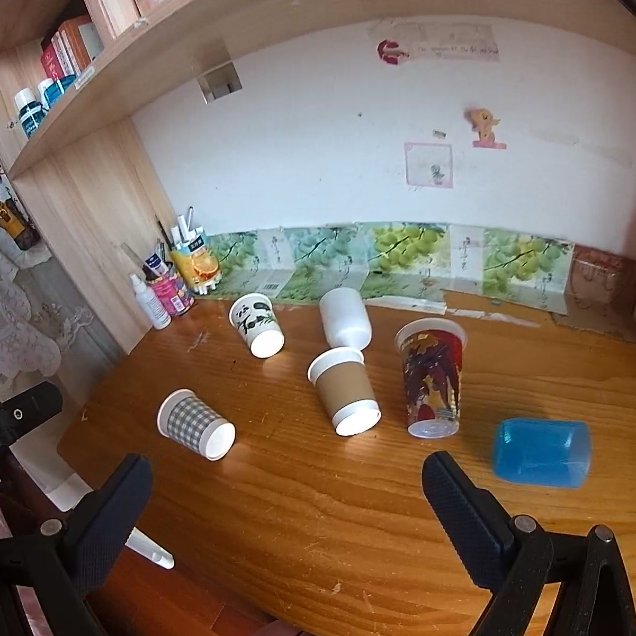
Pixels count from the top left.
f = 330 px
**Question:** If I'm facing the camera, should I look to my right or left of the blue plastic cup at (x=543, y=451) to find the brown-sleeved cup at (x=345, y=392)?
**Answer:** Right

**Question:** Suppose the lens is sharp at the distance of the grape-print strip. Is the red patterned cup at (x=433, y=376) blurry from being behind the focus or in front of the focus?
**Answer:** In front of the focus

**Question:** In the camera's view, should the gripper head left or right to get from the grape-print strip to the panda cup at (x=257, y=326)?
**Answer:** Left

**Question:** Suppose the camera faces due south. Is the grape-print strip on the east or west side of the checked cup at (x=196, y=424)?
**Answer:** West

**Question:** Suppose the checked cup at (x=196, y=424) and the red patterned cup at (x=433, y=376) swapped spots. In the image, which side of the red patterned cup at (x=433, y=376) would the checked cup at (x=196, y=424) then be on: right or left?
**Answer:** Right

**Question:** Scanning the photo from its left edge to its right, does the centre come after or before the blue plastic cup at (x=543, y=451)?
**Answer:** Before

